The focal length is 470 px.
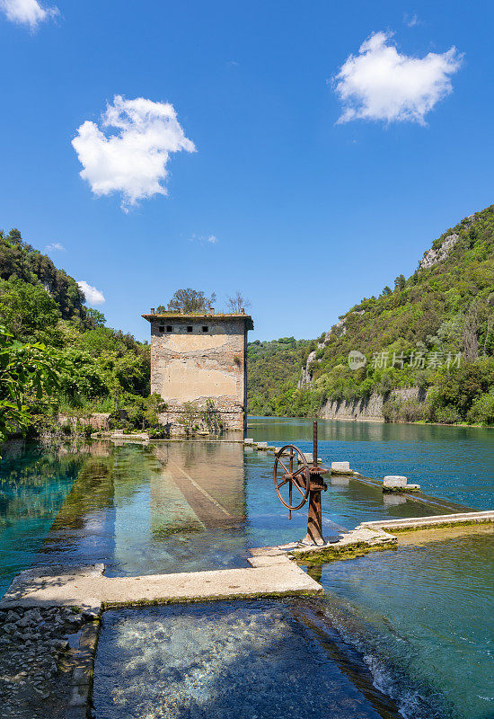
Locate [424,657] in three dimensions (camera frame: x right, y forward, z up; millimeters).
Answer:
(1652, 4348, -2773)

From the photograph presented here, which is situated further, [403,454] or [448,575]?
[403,454]

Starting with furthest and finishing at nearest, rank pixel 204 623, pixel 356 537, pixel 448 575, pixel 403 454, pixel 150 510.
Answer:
pixel 403 454 > pixel 150 510 > pixel 356 537 > pixel 448 575 > pixel 204 623

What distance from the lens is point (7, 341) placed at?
3744 millimetres

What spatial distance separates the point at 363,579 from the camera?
6137 millimetres

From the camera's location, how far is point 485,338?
60031 mm

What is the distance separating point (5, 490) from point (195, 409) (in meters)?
15.1

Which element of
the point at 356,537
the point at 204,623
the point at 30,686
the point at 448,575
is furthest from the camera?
the point at 356,537

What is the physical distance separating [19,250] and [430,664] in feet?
212

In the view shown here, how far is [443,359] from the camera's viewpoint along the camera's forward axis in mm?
64562

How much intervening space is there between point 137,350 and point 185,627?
4444 cm

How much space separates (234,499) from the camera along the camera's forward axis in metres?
11.2

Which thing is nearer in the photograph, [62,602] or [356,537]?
[62,602]

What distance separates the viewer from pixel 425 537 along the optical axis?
8.34m

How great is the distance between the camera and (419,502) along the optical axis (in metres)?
11.3

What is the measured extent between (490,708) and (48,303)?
3516cm

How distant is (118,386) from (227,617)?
29.6m

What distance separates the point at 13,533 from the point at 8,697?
5.76 meters

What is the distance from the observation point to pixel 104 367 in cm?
3412

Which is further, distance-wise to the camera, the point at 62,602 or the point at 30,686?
the point at 62,602

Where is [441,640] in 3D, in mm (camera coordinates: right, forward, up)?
(1948, 4676, -2812)

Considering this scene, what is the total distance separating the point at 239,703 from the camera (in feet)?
11.6

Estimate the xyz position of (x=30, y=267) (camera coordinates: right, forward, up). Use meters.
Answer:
(-27.22, 58.81, 11.60)
